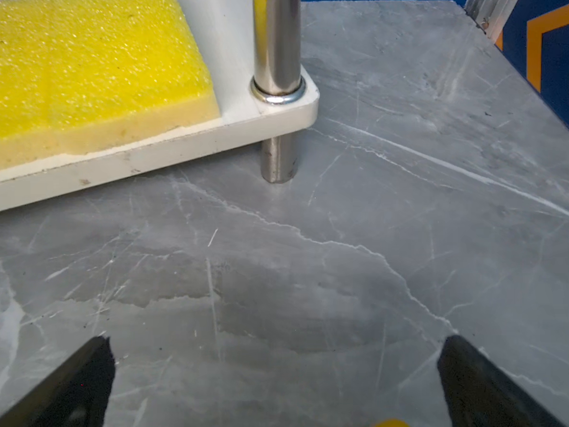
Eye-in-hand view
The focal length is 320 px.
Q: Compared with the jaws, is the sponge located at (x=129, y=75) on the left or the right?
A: left
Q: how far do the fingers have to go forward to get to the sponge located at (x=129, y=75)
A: 3.4 in
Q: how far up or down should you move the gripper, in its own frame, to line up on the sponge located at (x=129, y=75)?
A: up by 2.2 in
